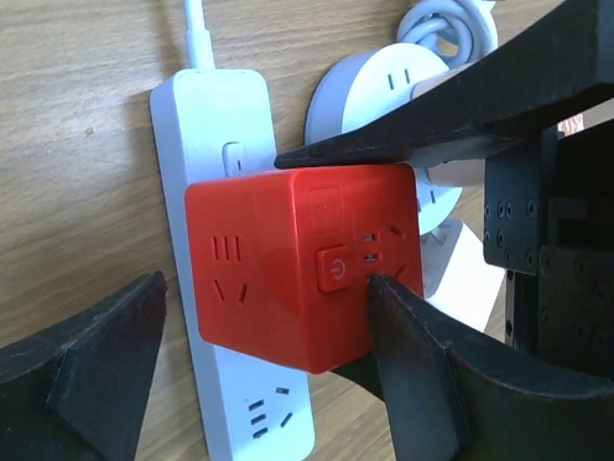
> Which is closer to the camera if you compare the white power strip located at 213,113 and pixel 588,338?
pixel 588,338
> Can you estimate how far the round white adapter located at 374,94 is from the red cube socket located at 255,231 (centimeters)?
12.3
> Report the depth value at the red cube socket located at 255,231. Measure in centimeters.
14.3
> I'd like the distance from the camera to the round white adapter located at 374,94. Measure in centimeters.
23.6
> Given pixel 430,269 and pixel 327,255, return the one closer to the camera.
pixel 327,255
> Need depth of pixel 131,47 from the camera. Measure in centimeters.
19.3
